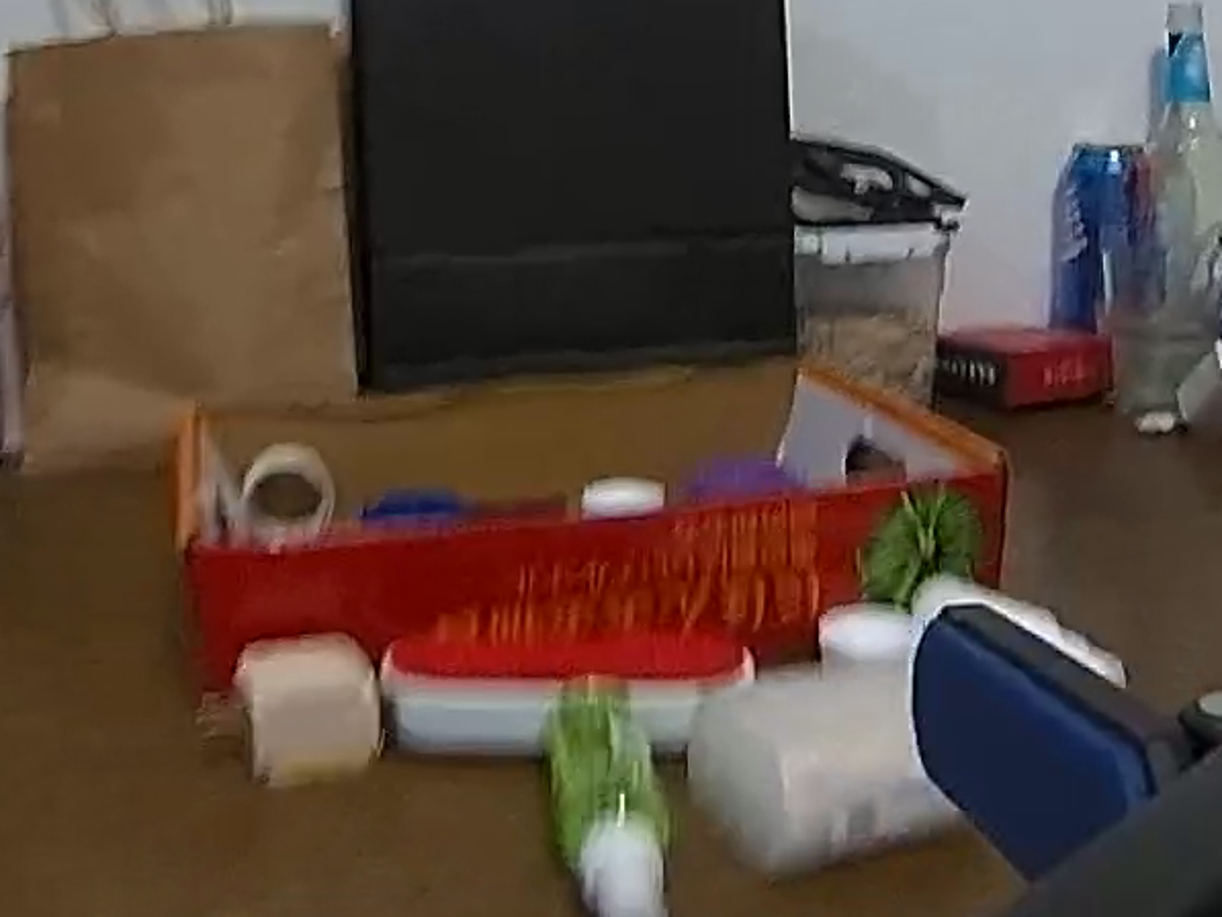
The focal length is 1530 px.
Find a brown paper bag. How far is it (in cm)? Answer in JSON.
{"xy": [170, 166], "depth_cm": 91.6}
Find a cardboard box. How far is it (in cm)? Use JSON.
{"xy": [762, 563], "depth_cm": 57.6}
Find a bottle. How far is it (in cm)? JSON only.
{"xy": [592, 750], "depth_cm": 45.9}
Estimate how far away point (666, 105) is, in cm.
89.4
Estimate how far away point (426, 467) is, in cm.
78.5
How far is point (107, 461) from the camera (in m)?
0.908
